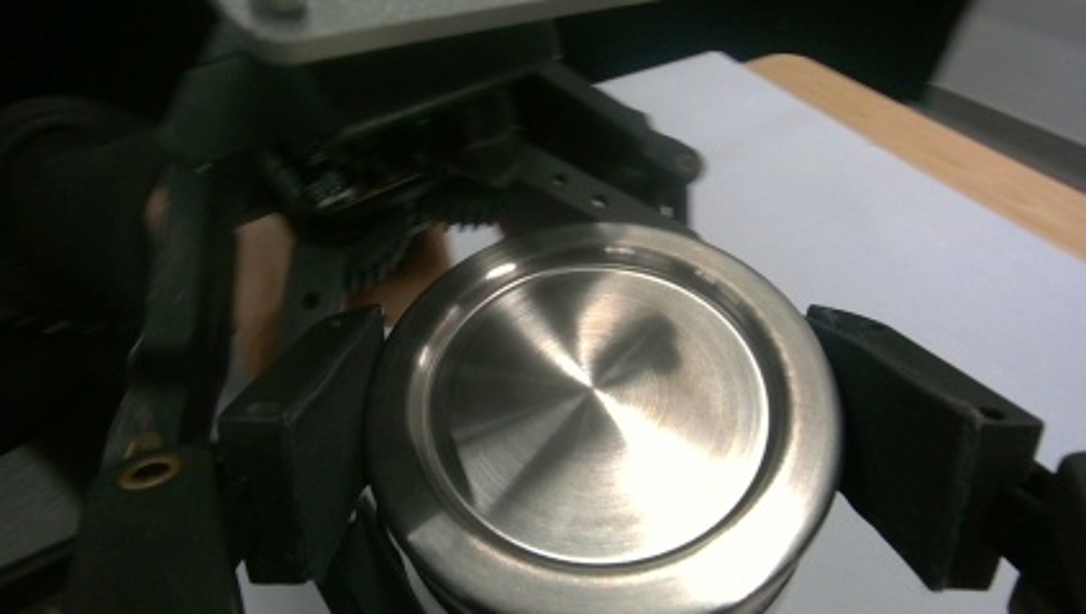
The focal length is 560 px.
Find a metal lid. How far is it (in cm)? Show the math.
Pixel: (605, 423)
Edge pixels: (370, 418), (838, 418)
Size in pixels = 838 - 370 = 468 px
Real size ~ 6.5 cm
Depth = focal length * real size / size in pixels = 560 * 6.5 / 468 = 7.8 cm
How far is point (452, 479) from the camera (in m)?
0.07
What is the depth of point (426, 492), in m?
0.07
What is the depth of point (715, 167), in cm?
41.7
